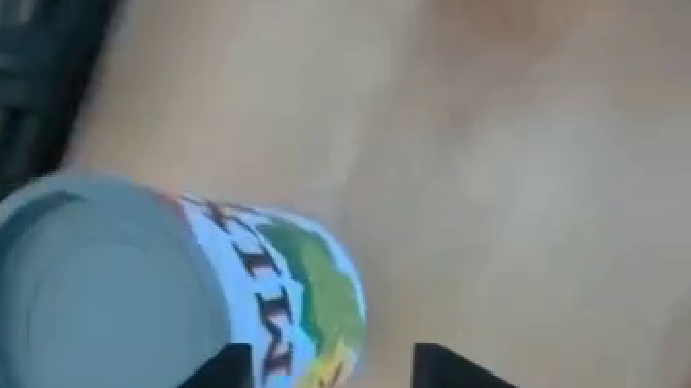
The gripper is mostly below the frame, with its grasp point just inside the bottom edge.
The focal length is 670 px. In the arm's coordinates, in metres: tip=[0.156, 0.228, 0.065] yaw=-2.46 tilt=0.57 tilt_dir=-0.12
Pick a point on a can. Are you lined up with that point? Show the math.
Can: pixel (120, 275)
Spot straight below the gripper: (428, 340)
Gap right in the picture ≈ -0.044 m
Gap up in the picture ≈ 0.017 m
Picture right, in the arm's axes = (cos(yaw), sin(yaw)) = (cos(-2.46), sin(-2.46)) = (-0.777, -0.630)
Picture up, in the arm's axes = (-sin(yaw), cos(yaw)) = (0.630, -0.777)
Move = gap right * picture right + gap up * picture up = -0.044 * (-0.777, -0.630) + 0.017 * (0.630, -0.777) = (0.045, 0.015) m
Goal = tip + move = (0.156, 0.228) + (0.045, 0.015) = (0.201, 0.243) m
Length of the move = sqrt(0.045^2 + 0.015^2) = 0.047 m
Lined up (within 0.02 m)? 0.047 >= 0.02, so no
